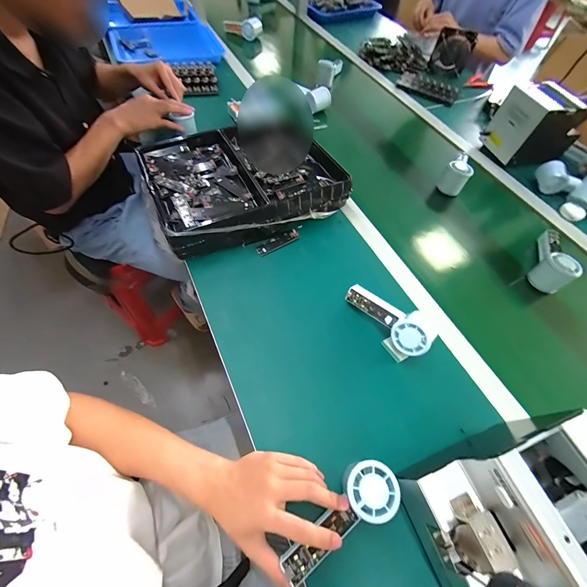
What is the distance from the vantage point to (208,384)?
4.014 feet

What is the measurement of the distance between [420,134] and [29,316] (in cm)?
210.2

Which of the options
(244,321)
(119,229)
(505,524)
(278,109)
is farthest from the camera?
(119,229)

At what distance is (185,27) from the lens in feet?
3.221

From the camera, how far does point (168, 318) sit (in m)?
1.200

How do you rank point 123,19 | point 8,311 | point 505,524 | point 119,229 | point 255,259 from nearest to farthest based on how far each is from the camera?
1. point 505,524
2. point 255,259
3. point 119,229
4. point 123,19
5. point 8,311

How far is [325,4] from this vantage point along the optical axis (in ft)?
3.772

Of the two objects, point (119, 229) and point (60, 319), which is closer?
point (119, 229)

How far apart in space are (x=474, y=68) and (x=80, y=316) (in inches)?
77.43

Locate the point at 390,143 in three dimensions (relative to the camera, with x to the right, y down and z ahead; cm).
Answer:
(56.4, -87.2, 166.6)

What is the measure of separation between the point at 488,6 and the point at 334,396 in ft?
4.857

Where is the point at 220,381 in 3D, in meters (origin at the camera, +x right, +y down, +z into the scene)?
(-0.314, 0.378, 1.229)

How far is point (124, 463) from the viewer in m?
0.345

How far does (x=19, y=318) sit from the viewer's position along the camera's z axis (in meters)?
1.244

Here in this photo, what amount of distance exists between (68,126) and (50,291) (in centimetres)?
88.9

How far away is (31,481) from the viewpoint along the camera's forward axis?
25.4cm

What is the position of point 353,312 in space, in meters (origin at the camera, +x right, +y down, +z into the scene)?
(0.108, 0.035, 0.515)

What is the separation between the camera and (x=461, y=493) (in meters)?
0.306

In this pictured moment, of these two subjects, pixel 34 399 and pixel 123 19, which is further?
pixel 123 19

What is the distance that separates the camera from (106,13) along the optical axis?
932 millimetres

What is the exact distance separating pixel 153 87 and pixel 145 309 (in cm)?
77.2

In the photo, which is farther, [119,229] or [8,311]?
[8,311]

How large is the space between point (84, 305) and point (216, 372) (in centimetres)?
67.5
